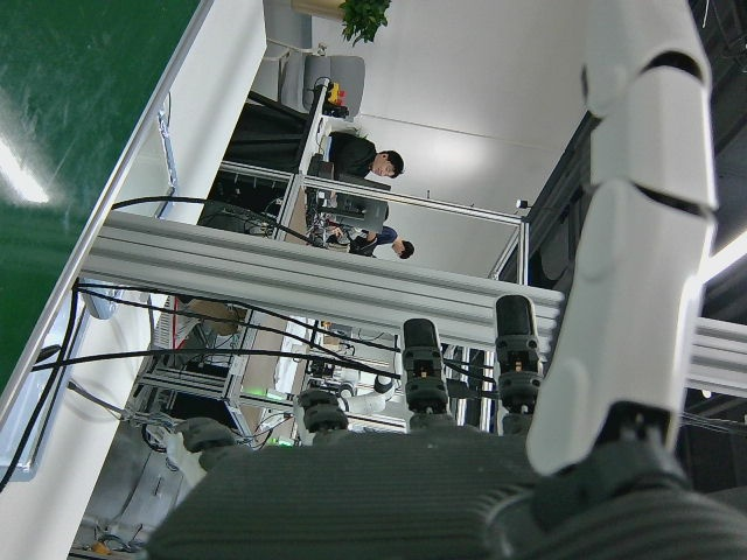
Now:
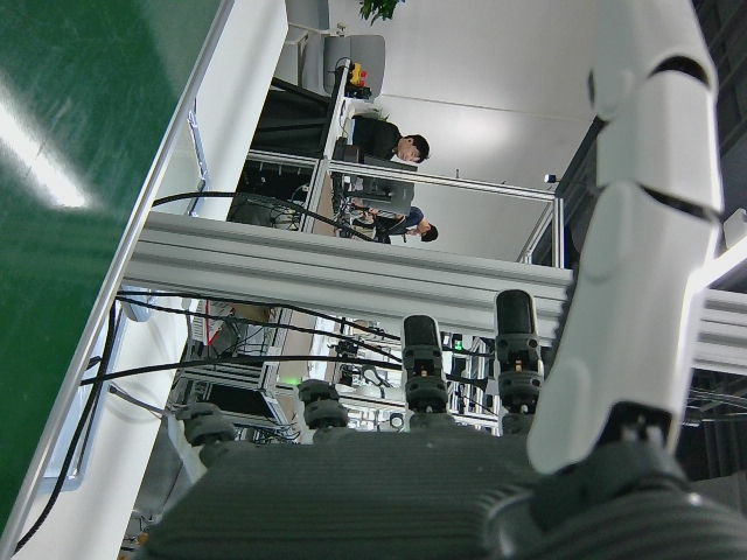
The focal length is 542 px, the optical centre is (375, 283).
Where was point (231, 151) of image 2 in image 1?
[204, 160]
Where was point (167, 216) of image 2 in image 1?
[134, 217]
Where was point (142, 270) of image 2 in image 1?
[107, 264]
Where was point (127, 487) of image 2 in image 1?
[81, 486]
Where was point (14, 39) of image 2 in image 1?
out of view
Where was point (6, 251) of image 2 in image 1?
out of view
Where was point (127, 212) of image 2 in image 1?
[90, 207]
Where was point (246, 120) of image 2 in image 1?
[221, 130]
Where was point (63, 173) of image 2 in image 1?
[33, 167]
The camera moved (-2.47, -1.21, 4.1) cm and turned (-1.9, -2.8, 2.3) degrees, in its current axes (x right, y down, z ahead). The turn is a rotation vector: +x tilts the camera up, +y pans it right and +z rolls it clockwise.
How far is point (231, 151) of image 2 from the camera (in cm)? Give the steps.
Same point in image 1: (204, 160)
Lens distortion: small
With the camera's turn undone = (204, 160) rotated by (1.9, 2.8, -2.3) degrees = (226, 149)
Disparity in x = 226 - 231 = -5 px, too small to triangulate
Estimated depth ≈ 120.9 cm
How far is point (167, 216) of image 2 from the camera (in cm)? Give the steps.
Same point in image 1: (134, 217)
Lens distortion: small
With the camera's turn undone = (134, 217) rotated by (1.9, 2.8, -2.3) degrees = (161, 209)
Disparity in y = 209 - 216 = -7 px, too small to triangulate
Estimated depth ≈ 45.3 cm
